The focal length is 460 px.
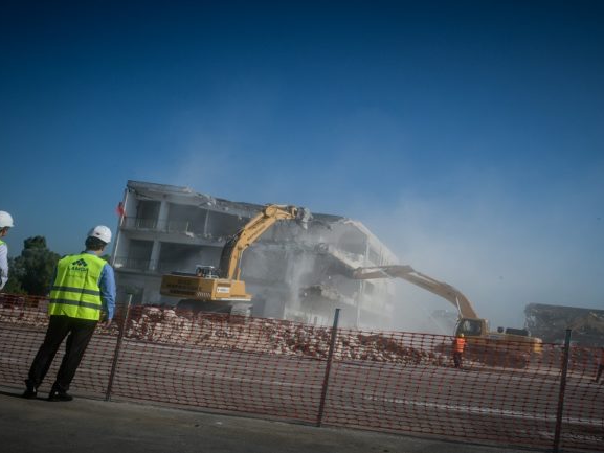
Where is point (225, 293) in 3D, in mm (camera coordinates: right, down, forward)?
(-2874, 2532, 17222)

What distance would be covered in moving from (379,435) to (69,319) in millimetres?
3461

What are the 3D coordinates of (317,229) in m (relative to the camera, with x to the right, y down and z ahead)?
(1.22, 0.26, 35.29)

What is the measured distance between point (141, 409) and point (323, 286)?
26962 millimetres

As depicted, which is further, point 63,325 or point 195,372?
point 195,372

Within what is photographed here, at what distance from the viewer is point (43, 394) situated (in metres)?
5.15

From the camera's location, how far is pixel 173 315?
39.4 feet

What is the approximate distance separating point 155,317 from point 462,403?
7.43m

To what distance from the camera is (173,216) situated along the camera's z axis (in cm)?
3765

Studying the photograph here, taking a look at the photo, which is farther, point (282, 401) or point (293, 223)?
point (293, 223)

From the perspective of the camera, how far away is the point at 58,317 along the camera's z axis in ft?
16.0

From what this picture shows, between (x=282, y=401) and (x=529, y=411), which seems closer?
(x=282, y=401)

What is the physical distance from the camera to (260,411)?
5.62 meters

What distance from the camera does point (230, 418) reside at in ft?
15.8

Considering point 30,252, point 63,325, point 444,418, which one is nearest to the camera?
point 63,325

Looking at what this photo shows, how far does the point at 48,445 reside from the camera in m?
3.34

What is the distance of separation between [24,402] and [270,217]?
648 inches

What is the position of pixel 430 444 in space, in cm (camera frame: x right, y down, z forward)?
(131, 221, 460)

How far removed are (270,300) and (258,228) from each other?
40.3 feet

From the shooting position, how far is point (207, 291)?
656 inches

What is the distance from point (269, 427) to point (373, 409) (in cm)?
259

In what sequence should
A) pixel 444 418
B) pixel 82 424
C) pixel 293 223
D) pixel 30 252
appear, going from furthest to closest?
1. pixel 30 252
2. pixel 293 223
3. pixel 444 418
4. pixel 82 424

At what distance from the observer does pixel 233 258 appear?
18.9m
